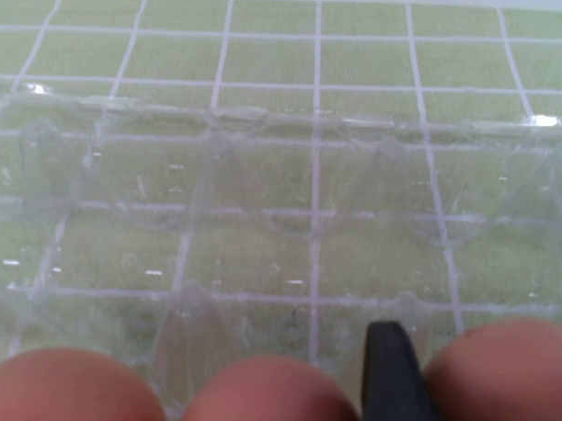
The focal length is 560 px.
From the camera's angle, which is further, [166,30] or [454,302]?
[166,30]

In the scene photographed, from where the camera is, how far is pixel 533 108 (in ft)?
0.89

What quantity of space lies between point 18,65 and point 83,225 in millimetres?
114

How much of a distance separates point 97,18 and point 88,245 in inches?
6.11

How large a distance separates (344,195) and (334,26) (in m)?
0.12

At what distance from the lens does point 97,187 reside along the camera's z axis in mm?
232

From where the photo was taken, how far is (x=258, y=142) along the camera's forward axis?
0.829 feet

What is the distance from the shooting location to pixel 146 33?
0.30 metres

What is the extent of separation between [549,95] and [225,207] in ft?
0.56

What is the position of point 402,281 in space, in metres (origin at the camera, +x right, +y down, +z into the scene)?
(0.045, 0.027, 0.208)

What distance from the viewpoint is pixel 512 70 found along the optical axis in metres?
0.29

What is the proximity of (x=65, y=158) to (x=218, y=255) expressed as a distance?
0.08 metres

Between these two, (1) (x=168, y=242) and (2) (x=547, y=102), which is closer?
(1) (x=168, y=242)

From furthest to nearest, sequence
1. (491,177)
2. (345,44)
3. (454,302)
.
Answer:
1. (345,44)
2. (491,177)
3. (454,302)

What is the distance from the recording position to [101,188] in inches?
9.13

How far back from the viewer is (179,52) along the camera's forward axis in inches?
11.57

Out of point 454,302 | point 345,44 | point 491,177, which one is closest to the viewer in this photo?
point 454,302

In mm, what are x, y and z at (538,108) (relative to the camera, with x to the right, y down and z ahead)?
(123, -49, 270)

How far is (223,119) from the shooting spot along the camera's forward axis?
0.860 ft

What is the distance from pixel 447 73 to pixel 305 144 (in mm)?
90

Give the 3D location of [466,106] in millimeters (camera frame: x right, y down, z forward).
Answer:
(89, -50, 271)

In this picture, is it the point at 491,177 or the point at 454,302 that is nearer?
the point at 454,302

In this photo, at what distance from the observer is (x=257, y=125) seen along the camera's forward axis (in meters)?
0.26
